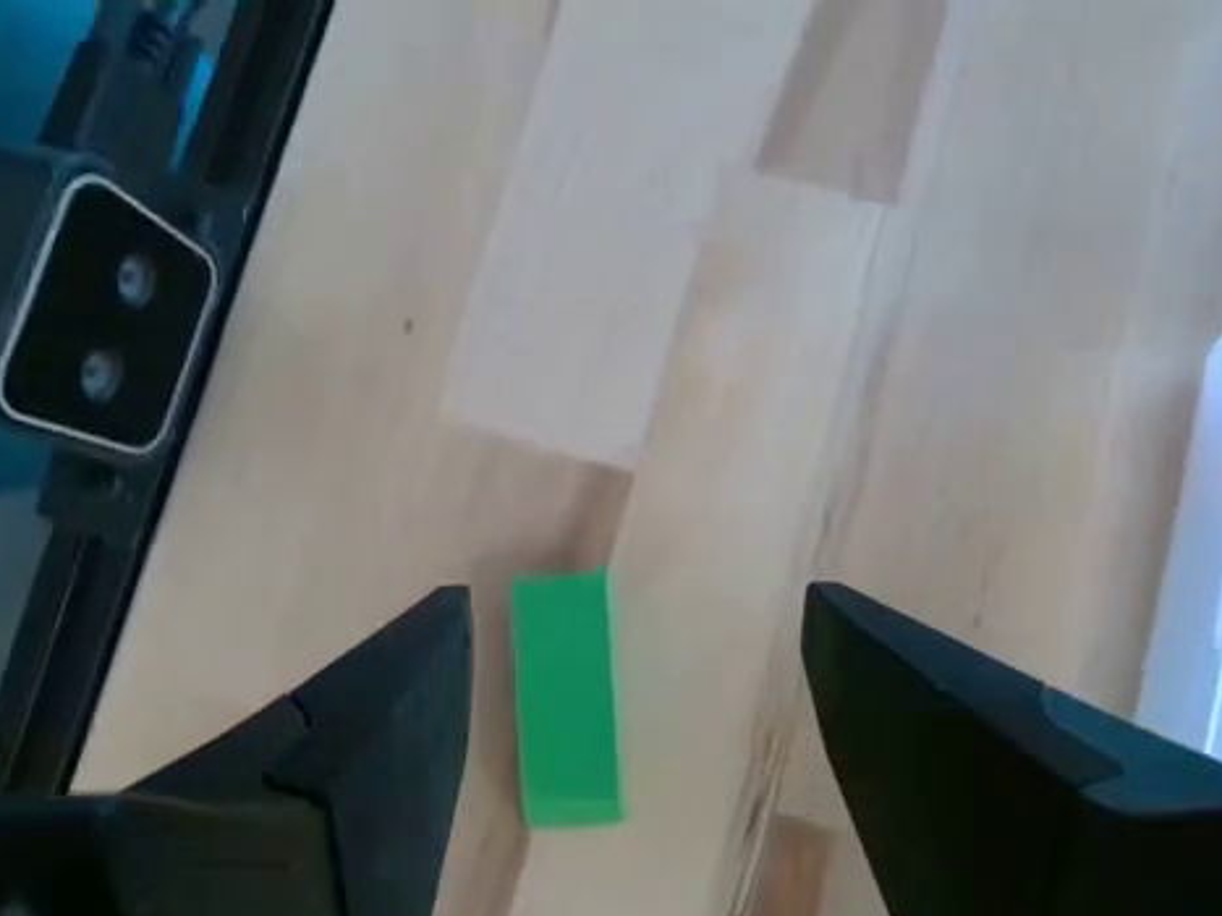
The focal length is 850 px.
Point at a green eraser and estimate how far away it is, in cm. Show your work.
Location: (563, 611)
Edge pixels: (557, 577), (574, 825)
Size in the image = √((574 - 557)² + (825 - 577)²) = 249 px
True size ≈ 4.8 cm
Depth = focal length · true size / size in the image = 850 · 4.8 / 249 = 16.4 cm
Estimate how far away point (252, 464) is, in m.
0.18
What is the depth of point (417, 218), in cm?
18.4
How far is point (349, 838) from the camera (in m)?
0.06
